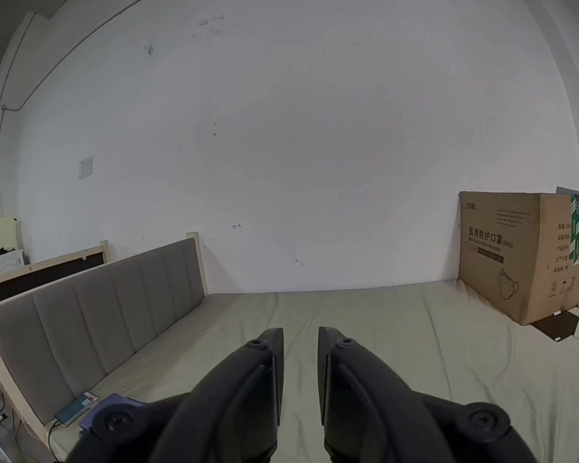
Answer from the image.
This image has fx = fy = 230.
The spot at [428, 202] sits 109.9 centimeters from the camera.
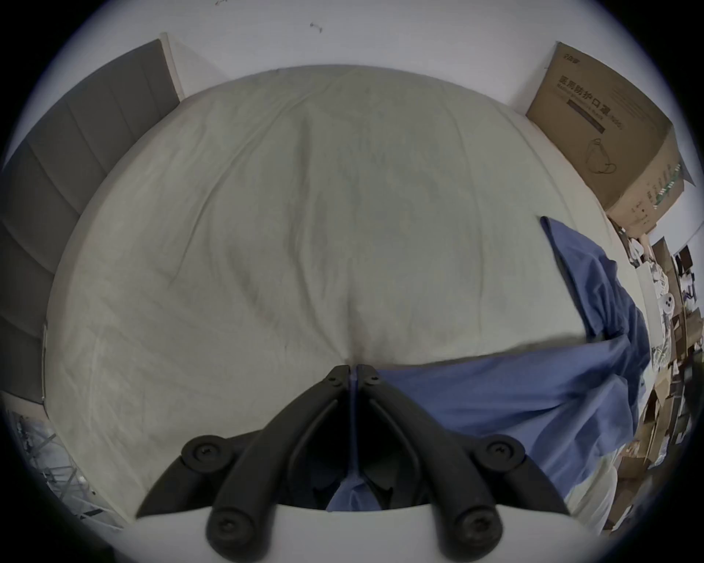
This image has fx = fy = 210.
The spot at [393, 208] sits 16.8 centimeters from the camera.
